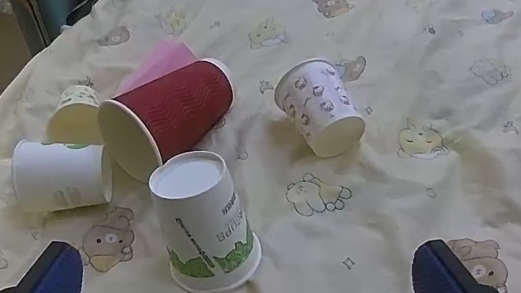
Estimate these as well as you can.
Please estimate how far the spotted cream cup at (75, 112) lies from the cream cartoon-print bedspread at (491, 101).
41.7cm
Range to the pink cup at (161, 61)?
42.4cm
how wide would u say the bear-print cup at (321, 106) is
5.5cm
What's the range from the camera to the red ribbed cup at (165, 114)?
34.1cm
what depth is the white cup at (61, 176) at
31.2cm
